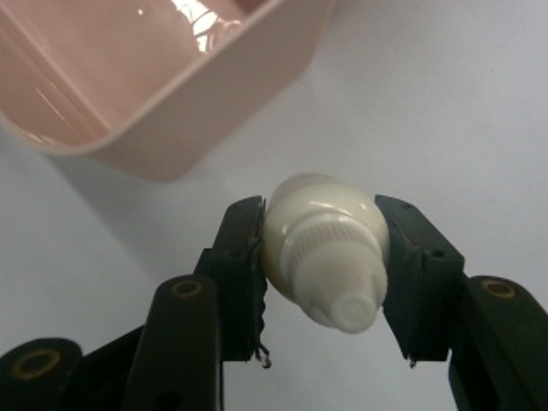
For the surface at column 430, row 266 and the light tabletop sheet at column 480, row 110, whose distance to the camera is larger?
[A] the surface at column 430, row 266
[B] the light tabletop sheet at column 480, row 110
B
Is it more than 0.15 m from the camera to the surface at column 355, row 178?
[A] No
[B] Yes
B
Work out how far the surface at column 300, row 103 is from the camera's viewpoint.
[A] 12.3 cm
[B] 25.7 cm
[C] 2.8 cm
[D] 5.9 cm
B
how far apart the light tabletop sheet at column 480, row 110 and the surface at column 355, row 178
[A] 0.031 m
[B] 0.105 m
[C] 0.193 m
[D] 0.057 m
B
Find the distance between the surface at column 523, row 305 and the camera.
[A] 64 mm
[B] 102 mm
A
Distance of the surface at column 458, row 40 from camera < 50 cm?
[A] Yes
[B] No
A
